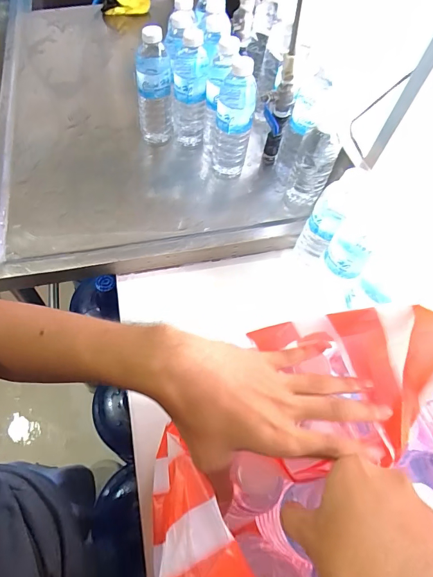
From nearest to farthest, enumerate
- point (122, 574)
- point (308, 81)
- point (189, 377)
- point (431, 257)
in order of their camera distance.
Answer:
point (189, 377), point (308, 81), point (431, 257), point (122, 574)

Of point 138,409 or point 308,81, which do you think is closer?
point 138,409

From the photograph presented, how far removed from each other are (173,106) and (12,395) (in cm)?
113.4

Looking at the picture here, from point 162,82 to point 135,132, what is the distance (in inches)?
5.73

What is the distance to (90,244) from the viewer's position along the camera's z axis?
0.60 m

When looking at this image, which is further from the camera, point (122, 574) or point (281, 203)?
point (122, 574)

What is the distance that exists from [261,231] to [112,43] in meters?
0.63

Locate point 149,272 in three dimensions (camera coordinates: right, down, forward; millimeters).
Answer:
(-118, -28, 627)

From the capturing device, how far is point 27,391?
127.3 cm

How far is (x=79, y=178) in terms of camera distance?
67.9cm

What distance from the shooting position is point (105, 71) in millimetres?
839

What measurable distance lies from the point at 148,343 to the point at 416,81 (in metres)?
0.50

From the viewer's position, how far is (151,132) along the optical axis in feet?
2.31

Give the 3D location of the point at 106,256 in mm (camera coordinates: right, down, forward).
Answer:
(-181, -52, 584)

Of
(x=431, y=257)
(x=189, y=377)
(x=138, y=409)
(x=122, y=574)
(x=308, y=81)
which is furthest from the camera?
(x=122, y=574)

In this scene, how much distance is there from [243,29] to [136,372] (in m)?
0.73

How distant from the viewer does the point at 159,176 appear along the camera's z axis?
702 millimetres

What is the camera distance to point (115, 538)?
0.84 meters

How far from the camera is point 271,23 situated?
2.209 feet

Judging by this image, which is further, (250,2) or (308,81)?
(250,2)

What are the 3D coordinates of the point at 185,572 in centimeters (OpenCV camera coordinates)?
(-2.2, 17.7, 24.8)

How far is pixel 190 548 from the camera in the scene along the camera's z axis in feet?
0.84

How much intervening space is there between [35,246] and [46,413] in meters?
0.88
